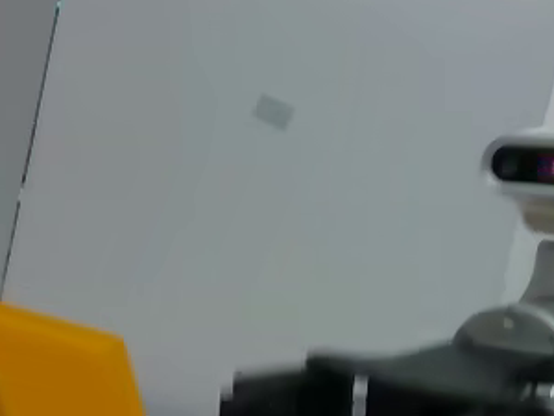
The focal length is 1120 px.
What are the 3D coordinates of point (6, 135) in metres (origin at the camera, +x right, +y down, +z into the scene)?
(-0.224, -0.060, 0.923)

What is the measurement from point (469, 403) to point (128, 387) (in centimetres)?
21.7

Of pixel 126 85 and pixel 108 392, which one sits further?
pixel 126 85

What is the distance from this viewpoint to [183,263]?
948 mm

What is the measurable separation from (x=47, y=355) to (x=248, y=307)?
1.201 ft

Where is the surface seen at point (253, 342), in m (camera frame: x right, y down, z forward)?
(-0.019, 0.113, 0.937)

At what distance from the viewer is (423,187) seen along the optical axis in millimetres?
910

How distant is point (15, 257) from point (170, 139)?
17.6 cm

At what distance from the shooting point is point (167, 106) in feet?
3.11

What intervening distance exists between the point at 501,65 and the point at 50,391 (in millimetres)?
474

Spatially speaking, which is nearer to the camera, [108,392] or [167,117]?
[108,392]

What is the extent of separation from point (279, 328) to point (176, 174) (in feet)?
0.51

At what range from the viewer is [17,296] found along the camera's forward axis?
0.97 meters

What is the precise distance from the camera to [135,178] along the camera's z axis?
0.95 m

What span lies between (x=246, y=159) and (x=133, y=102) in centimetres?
11.0

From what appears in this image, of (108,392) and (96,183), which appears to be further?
(96,183)

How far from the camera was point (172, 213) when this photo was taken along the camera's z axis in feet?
3.11

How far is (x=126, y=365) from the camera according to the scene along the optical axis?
0.58 m

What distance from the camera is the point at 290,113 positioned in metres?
0.93

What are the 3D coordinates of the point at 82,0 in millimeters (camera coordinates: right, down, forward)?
(-166, -177, 958)

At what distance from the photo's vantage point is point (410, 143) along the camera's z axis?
911 mm
